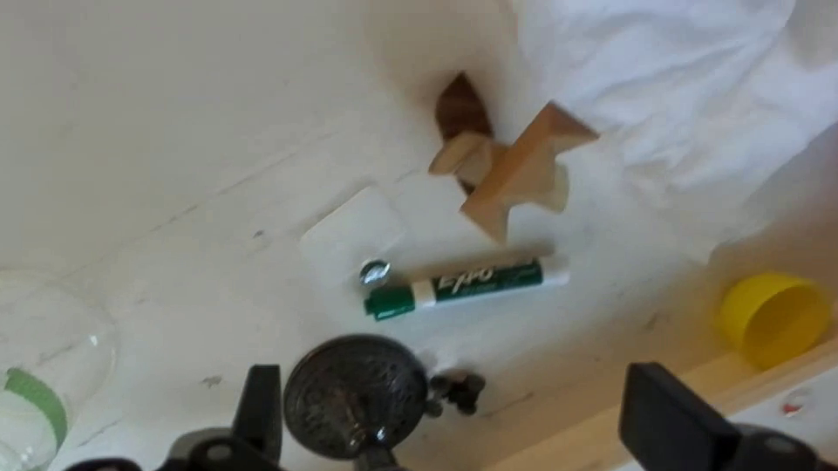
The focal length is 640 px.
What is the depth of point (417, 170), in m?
0.348
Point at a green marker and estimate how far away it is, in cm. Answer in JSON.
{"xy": [492, 280], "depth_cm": 37.6}
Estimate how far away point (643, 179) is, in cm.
36.9
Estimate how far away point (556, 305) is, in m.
0.406
